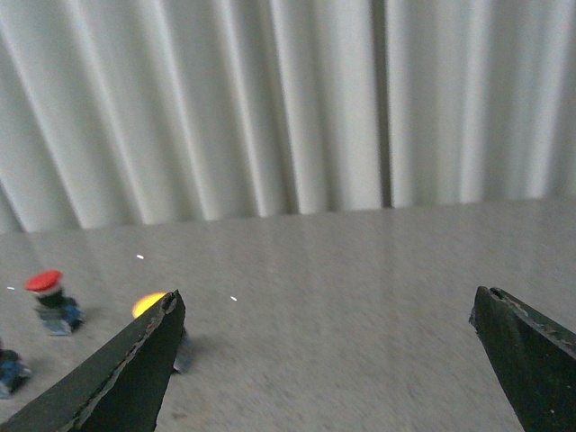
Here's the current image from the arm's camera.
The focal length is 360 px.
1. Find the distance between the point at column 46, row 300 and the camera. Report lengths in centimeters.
Estimated at 42.6 centimeters.
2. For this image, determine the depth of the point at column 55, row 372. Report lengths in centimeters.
It's about 38.3 centimeters away.
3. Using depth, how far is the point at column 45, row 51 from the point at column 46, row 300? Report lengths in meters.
Close to 0.453 meters.
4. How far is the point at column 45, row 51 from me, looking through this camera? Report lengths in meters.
It's 0.617 meters away.
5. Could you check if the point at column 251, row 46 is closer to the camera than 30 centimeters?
No
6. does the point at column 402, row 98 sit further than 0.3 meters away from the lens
Yes
